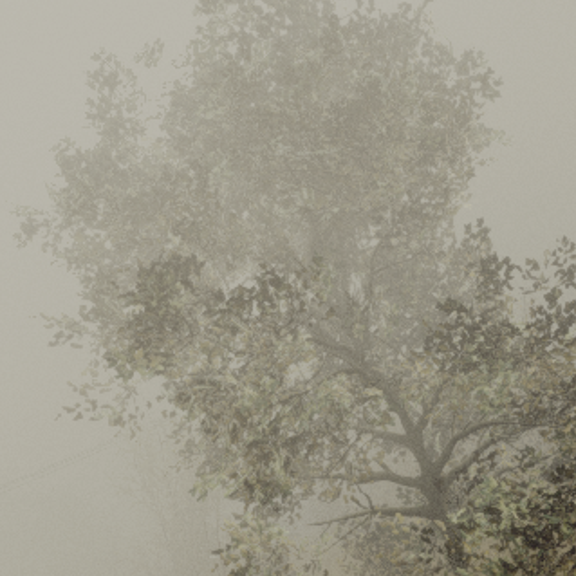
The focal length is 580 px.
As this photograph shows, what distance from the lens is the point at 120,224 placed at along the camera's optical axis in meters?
13.0

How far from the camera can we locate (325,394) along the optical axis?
34.9 feet

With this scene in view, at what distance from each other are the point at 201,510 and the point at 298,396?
63.8 feet

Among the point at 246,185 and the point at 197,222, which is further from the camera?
the point at 246,185

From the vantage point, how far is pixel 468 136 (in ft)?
42.8

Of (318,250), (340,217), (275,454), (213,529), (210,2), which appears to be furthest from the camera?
(213,529)

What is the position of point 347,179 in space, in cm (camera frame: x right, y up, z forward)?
(131, 223, 1178)

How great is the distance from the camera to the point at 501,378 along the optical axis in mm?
9834

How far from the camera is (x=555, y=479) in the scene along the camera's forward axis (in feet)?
27.6

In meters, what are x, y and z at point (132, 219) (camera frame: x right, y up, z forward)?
(-3.21, 1.51, 13.41)

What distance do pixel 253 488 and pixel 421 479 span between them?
4.82 metres

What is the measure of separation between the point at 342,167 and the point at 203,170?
9.82 ft

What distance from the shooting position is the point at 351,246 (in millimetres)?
16651

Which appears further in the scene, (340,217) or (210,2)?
(340,217)

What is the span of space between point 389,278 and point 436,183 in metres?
4.50

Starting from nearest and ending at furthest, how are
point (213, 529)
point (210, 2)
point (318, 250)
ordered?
point (210, 2) → point (318, 250) → point (213, 529)

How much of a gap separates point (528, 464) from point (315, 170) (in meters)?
7.36

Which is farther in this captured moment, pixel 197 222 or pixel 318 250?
pixel 318 250

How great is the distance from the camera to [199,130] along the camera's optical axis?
1205cm

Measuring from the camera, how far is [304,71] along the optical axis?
35.0ft

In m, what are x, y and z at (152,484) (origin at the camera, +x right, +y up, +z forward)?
(-6.40, -9.81, 30.43)
